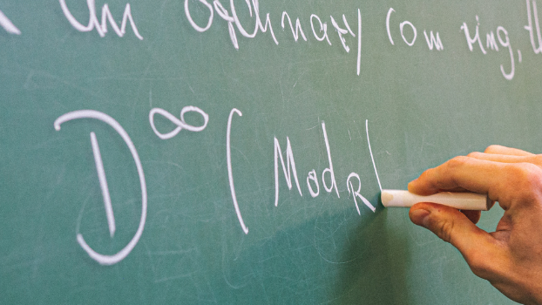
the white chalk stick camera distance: 410 mm
